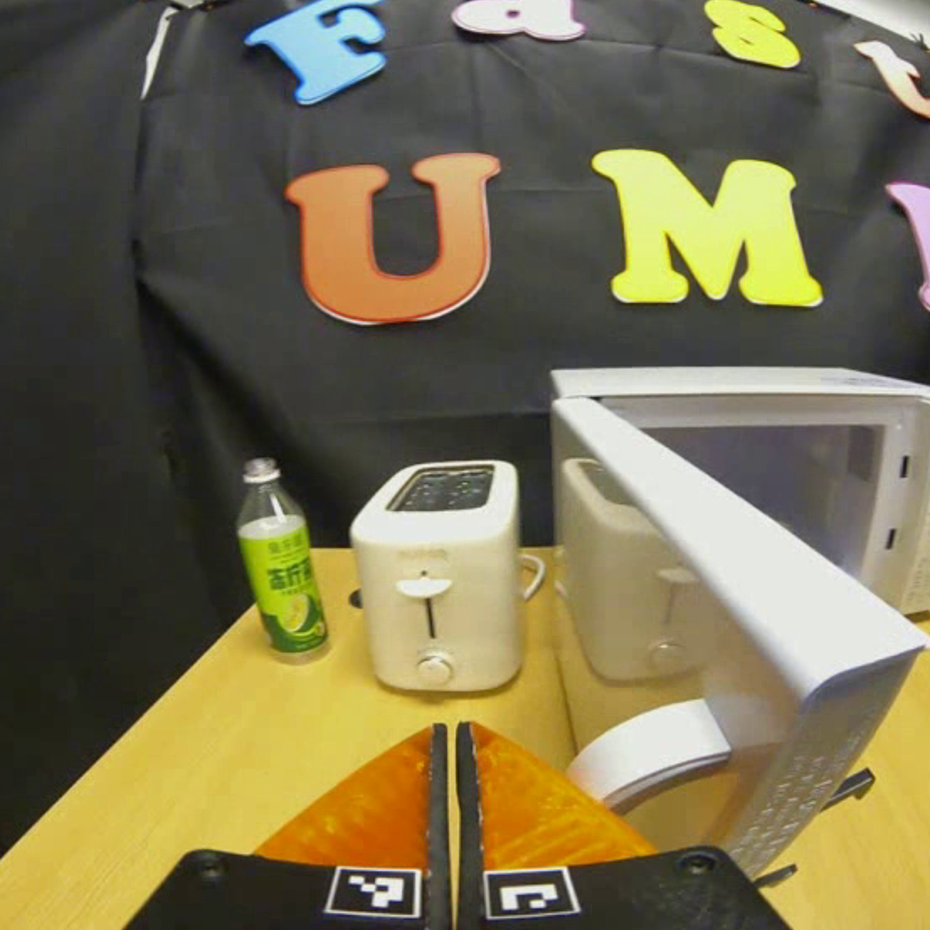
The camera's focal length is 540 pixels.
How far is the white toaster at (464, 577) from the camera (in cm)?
38.7
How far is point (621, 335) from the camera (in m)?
0.693
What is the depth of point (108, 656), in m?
0.631
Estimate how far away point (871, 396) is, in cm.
33.0
